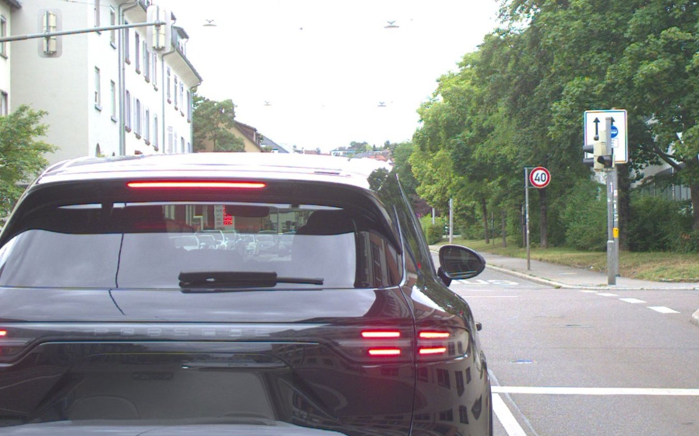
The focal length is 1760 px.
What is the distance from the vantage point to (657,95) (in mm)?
41961

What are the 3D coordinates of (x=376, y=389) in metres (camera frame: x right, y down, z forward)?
(0.08, 0.51, 5.29)

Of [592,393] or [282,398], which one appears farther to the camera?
[592,393]

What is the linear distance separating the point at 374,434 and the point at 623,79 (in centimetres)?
3809

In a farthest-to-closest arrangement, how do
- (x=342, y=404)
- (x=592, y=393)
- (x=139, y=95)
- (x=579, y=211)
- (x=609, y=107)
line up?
(x=139, y=95) → (x=579, y=211) → (x=609, y=107) → (x=592, y=393) → (x=342, y=404)

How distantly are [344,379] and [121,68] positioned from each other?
225ft

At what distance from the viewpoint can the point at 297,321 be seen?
17.7 ft

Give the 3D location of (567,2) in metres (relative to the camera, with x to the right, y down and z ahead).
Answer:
(5.74, -5.65, 46.28)

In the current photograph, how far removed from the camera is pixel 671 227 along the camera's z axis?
198 feet

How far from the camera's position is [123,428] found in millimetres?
5353

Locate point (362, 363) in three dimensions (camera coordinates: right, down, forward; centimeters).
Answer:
(4, 44, 538)

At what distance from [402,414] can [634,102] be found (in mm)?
38753

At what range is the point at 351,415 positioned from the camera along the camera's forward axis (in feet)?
17.3

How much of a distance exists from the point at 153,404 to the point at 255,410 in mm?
314

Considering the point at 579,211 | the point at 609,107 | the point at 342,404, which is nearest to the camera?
the point at 342,404

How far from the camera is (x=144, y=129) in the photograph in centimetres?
7968

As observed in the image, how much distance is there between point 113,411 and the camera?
5.28m

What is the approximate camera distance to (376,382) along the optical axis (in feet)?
17.5

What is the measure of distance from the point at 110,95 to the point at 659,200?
21992 millimetres

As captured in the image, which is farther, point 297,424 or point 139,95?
point 139,95

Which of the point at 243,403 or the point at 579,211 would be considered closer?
the point at 243,403

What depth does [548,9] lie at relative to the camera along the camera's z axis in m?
52.8

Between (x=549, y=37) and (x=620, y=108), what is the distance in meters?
12.2
